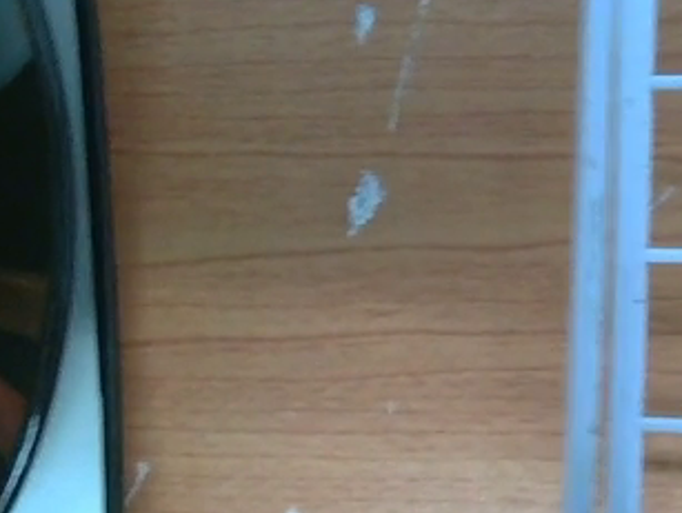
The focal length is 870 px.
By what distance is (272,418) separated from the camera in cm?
19.0

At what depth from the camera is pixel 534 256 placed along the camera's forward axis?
180 millimetres

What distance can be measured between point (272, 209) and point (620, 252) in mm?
75

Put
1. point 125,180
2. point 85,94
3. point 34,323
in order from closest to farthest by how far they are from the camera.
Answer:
1. point 34,323
2. point 85,94
3. point 125,180

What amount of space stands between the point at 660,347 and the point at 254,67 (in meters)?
0.105

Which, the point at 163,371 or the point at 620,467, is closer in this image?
the point at 620,467

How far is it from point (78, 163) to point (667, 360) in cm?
12.5

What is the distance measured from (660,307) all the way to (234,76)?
104 mm

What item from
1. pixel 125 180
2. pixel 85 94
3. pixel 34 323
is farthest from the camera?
pixel 125 180

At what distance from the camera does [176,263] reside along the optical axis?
0.646 ft

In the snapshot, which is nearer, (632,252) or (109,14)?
(632,252)

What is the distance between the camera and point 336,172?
190mm

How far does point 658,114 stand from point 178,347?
0.114m

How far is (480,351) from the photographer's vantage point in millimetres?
181

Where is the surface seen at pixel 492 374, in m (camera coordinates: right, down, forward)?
(0.032, 0.025, 0.180)

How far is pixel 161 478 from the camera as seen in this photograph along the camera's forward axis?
195 millimetres

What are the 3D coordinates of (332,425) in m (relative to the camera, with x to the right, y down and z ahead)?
(-0.002, 0.037, 0.187)

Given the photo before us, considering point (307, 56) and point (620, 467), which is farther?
point (307, 56)

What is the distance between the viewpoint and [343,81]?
0.626ft

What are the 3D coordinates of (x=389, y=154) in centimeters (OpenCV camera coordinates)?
(1.1, -2.1, 18.8)

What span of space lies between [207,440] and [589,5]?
12.4 centimetres

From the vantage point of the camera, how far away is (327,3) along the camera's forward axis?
193 millimetres

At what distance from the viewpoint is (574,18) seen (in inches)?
7.12
